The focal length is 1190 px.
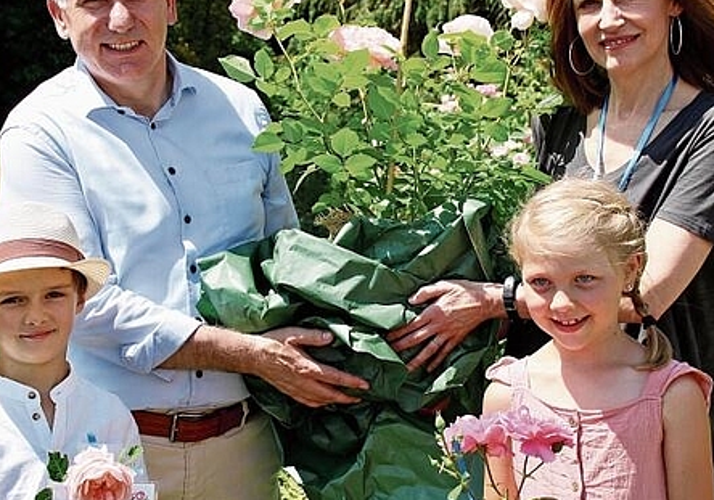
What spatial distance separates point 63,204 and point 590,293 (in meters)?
0.93

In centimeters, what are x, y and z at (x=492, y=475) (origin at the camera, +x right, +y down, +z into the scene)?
(20, 33, 175)

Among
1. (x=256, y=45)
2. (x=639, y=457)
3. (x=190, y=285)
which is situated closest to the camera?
(x=639, y=457)

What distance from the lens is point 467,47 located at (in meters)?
2.11

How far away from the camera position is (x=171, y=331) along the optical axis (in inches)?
82.5

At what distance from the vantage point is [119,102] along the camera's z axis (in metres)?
2.24

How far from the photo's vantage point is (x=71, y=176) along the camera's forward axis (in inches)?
84.0

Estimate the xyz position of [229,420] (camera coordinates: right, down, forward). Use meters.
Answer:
(-0.24, 0.32, 2.28)

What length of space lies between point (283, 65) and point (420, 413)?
0.67 meters

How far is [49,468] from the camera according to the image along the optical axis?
1.71 metres

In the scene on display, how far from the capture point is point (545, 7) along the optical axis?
2.24m

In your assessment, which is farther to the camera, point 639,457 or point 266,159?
point 266,159

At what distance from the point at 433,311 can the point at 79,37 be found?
0.82 metres

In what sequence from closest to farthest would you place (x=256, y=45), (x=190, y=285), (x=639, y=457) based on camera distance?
(x=639, y=457) → (x=190, y=285) → (x=256, y=45)

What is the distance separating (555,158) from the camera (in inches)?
89.7

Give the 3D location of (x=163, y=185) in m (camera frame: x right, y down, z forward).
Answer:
(-0.36, -0.12, 2.21)

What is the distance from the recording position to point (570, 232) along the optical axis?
6.02 ft

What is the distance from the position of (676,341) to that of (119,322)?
97cm

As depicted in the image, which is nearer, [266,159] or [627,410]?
[627,410]

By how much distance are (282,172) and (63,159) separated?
1.33 feet

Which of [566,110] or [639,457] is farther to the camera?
[566,110]

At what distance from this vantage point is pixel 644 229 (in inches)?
78.4

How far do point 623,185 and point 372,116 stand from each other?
0.46 meters
